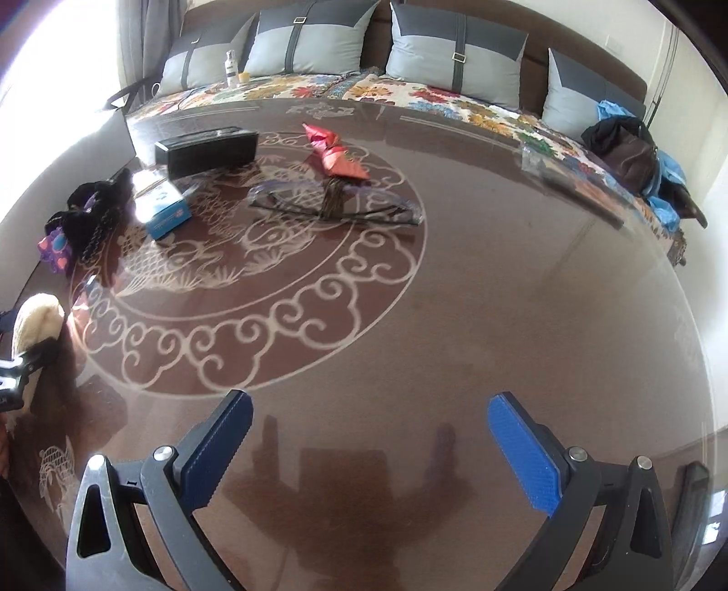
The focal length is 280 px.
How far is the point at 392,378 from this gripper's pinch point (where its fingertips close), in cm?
1.7

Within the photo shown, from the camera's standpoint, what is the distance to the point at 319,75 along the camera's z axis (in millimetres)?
799

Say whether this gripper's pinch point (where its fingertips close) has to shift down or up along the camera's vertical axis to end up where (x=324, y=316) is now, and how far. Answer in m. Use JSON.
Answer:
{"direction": "up", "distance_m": 0.034}

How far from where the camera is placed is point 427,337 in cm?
15.6

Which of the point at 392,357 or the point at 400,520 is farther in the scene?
the point at 392,357

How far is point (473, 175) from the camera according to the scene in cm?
26.6

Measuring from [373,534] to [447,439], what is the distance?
6.0 centimetres

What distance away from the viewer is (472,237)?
207 millimetres

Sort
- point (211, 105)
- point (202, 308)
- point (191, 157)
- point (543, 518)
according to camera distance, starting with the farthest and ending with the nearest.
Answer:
point (211, 105) > point (191, 157) > point (202, 308) > point (543, 518)

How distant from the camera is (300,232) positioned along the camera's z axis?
0.634ft

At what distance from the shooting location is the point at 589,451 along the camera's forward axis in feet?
0.393

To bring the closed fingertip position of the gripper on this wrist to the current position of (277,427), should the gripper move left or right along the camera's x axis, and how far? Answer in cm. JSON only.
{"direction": "left", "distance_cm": 4.5}

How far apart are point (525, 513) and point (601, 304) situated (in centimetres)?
18.8

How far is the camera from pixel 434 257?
0.190m

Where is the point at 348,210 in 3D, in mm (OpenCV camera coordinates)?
(-15, -80, 210)

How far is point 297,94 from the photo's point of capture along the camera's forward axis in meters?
0.616

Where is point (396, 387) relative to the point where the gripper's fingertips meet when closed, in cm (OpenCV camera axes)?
(1.4, 0.2, 1.0)

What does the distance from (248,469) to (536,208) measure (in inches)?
13.13

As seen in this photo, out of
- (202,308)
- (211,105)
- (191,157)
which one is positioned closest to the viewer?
(202,308)

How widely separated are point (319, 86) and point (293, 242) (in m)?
0.850

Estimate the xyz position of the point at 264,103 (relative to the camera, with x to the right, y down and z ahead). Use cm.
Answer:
(-19.0, -38.1, 38.1)

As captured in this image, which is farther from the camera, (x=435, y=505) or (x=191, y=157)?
(x=191, y=157)

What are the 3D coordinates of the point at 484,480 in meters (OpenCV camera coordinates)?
(0.059, 0.085, 0.114)

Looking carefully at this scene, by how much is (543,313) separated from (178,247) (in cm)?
27.9

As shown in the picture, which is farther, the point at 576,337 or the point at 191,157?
the point at 191,157

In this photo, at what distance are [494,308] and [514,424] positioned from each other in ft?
0.329

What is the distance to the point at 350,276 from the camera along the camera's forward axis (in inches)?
6.86
